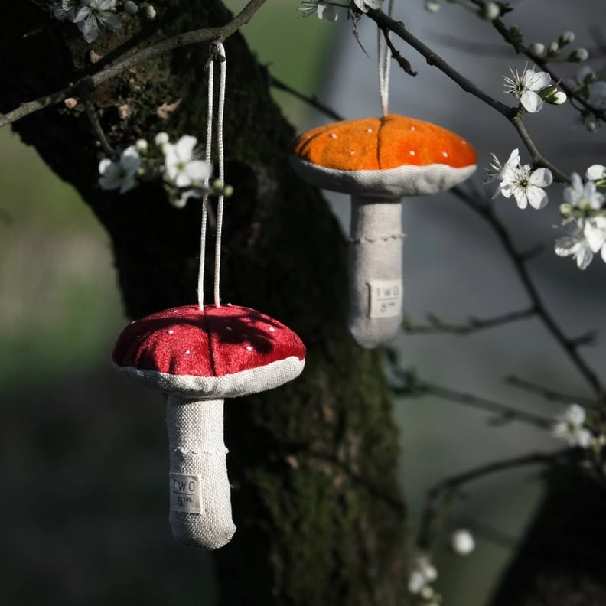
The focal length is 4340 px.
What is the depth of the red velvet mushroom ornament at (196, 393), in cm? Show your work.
Opposite edges: (208, 305), (208, 549)
Actual span ≈ 9.6 cm
Span in the image = 549 − 305 = 244 px
Distance = focal length × actual span / span in the image = 4340 × 9.6 / 244 = 170.8 cm
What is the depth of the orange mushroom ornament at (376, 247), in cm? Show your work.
Opposite edges: (384, 115), (383, 343)
Actual span ≈ 9.3 cm
Span in the image = √((384 − 383)² + (343 − 115)²) = 228 px
Distance = focal length × actual span / span in the image = 4340 × 9.3 / 228 = 177.0 cm
